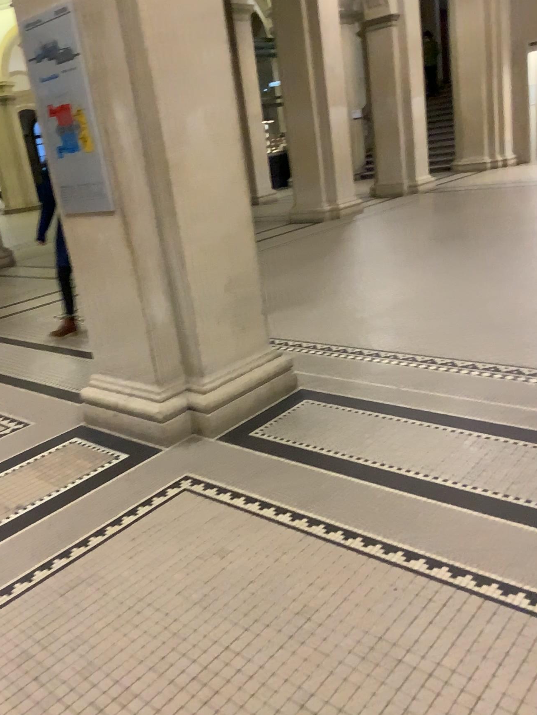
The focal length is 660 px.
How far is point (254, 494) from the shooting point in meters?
2.74

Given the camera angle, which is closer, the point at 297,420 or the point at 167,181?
the point at 167,181

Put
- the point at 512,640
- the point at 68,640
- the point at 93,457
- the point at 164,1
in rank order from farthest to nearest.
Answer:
the point at 93,457 → the point at 164,1 → the point at 68,640 → the point at 512,640

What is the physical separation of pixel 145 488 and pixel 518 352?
231 centimetres

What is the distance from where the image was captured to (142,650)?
1967 mm

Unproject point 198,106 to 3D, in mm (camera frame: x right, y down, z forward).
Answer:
(-339, -1217, 3148)

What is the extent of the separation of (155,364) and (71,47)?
1.53 metres

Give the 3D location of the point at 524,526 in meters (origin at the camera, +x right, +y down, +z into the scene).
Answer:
(0.88, 0.58, 2.28)

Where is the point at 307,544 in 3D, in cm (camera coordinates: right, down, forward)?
(14, 67, 236)

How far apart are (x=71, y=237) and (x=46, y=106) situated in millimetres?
638

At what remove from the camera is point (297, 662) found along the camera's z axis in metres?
1.84

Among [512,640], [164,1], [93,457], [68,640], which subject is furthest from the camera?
[93,457]

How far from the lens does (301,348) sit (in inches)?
175

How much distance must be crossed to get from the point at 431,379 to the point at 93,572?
212 centimetres

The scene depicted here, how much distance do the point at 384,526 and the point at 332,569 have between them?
1.00ft

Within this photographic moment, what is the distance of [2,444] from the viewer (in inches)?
142

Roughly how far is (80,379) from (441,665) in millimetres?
3387

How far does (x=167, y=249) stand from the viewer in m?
3.18

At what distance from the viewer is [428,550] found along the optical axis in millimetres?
2232

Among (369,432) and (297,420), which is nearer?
(369,432)

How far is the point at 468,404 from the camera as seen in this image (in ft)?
10.8

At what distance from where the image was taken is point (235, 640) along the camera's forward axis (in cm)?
195

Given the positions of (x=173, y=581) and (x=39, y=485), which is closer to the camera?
(x=173, y=581)
